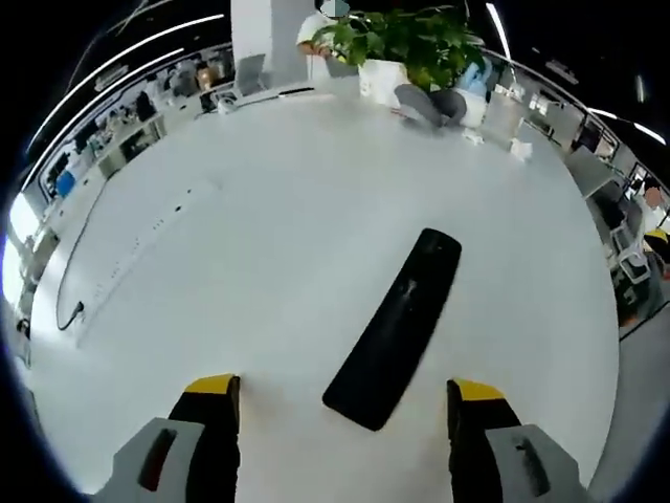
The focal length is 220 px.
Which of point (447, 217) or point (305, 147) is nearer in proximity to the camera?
point (447, 217)

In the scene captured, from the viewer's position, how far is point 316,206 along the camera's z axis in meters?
0.200

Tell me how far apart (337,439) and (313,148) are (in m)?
0.318

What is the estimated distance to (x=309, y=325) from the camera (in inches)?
5.46

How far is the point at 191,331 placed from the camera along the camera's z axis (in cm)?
13.0

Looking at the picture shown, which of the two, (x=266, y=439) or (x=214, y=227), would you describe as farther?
(x=214, y=227)

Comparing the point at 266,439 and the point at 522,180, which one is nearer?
the point at 266,439

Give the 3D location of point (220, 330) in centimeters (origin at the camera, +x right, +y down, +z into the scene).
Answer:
(-8.8, 4.2, 13.3)

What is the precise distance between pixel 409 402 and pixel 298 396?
6.6 centimetres

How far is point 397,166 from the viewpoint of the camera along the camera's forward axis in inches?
9.75

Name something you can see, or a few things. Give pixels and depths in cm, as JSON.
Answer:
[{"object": "white table", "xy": [262, 241], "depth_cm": 17.7}]

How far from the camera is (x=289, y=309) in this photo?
144 millimetres

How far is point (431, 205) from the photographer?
20.7 centimetres

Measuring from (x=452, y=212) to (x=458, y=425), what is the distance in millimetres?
196

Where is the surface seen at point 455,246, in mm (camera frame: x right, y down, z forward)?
(87, -19, 162)

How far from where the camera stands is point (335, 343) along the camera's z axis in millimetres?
133

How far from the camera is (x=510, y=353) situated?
0.408ft

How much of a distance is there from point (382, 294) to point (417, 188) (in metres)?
0.139
